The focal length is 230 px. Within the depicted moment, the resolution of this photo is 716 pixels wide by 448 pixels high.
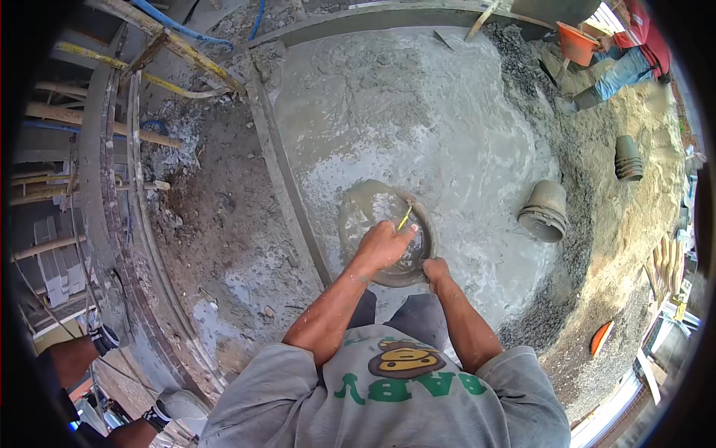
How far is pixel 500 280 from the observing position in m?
1.051

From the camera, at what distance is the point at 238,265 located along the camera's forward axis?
1248 mm

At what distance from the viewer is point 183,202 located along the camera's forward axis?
1.178 meters

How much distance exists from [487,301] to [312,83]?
56.38 inches

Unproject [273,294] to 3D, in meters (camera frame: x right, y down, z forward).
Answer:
(-0.526, 0.426, 1.267)

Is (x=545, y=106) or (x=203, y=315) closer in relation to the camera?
(x=545, y=106)

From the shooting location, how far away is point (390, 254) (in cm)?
34.5

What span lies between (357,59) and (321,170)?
587 millimetres

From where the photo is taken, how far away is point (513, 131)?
94.2cm

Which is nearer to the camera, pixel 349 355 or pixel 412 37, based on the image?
pixel 349 355

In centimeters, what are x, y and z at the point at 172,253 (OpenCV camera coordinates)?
(-136.2, 21.9, 124.3)

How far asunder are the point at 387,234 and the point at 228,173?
4.030ft

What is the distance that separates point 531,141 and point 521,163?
0.150 m

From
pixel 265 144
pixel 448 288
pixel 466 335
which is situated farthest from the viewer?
pixel 265 144

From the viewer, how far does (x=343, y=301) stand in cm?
32.6

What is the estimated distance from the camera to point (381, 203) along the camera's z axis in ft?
2.153

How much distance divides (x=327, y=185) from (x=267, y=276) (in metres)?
0.678

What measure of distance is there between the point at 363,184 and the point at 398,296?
63.2 centimetres

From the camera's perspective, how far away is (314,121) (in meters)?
0.967

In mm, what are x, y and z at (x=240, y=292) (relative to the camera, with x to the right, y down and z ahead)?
(-757, 434, 1265)

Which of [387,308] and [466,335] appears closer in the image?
[466,335]

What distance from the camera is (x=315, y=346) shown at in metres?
0.304

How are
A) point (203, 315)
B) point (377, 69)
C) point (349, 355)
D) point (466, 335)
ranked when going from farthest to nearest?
1. point (203, 315)
2. point (377, 69)
3. point (466, 335)
4. point (349, 355)
